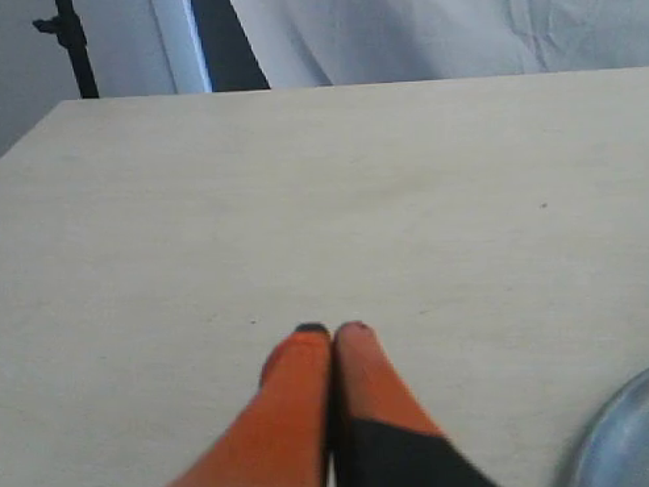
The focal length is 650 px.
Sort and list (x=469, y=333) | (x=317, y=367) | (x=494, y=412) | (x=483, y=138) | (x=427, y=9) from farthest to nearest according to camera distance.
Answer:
(x=427, y=9), (x=483, y=138), (x=469, y=333), (x=494, y=412), (x=317, y=367)

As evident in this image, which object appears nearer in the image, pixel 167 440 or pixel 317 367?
pixel 317 367

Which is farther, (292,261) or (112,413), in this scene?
(292,261)

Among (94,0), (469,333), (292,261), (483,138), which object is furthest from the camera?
(94,0)

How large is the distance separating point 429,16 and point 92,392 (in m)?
0.549

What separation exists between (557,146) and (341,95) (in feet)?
0.706

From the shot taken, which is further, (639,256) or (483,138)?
(483,138)

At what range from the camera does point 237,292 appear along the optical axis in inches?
15.84

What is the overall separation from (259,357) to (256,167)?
206 mm

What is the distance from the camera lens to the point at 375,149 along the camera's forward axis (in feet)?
1.716

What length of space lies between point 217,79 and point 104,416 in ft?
2.597

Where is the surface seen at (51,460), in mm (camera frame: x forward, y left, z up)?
(322, 130, -103)

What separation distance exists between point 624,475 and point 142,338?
0.836 feet

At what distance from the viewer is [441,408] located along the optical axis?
31.6 cm

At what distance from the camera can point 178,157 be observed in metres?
0.551

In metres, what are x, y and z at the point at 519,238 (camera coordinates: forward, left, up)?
(0.411, -0.123, 0.003)

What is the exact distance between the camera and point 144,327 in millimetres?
390

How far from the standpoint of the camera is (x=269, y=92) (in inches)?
25.15

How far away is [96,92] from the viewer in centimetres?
75.6

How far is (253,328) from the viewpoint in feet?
1.237

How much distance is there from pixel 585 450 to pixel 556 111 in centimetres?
33.7

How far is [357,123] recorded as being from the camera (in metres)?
0.565

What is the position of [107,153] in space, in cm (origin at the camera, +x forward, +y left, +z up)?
(57.3, 19.2, 8.0)
